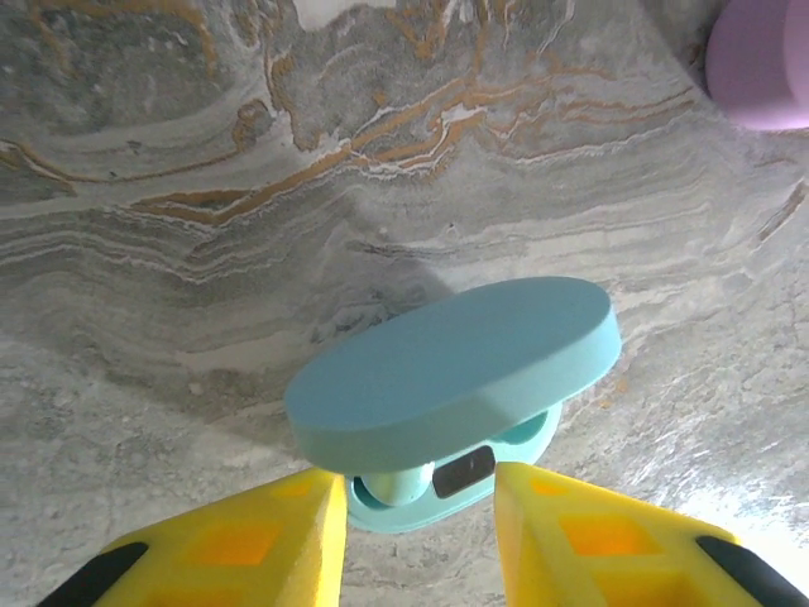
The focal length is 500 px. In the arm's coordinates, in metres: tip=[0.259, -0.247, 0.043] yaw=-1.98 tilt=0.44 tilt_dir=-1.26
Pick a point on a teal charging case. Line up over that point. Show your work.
Teal charging case: at (453, 388)
Where the gripper would land: (410, 479)
Gap right in the picture ≈ -0.002 m
Gap up in the picture ≈ 0.027 m
Picture right, in the arm's axes = (cos(yaw), sin(yaw)) = (cos(-1.98), sin(-1.98)) = (-0.398, -0.917)
Picture up, in the arm's axes = (-sin(yaw), cos(yaw)) = (0.917, -0.398)
Move = gap right * picture right + gap up * picture up = -0.002 * (-0.398, -0.917) + 0.027 * (0.917, -0.398) = (0.026, -0.009) m
Goal = tip + move = (0.259, -0.247) + (0.026, -0.009) = (0.285, -0.256) m
Distance to move = sqrt(0.026^2 + (-0.009)^2) = 0.028 m
Lined up already (within 0.02 m)? 0.028 >= 0.02, so no
